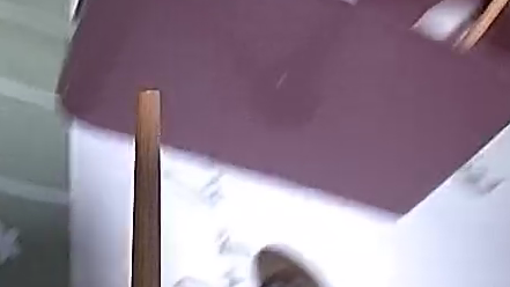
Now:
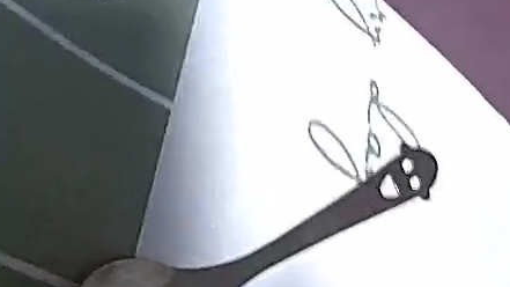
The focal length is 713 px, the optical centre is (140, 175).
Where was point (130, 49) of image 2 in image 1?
out of view
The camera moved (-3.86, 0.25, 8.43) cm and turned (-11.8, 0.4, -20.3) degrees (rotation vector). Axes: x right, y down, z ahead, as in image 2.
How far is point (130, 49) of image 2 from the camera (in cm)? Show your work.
Same point in image 1: out of view, so can't triangulate
Estimated depth ≈ 15.8 cm
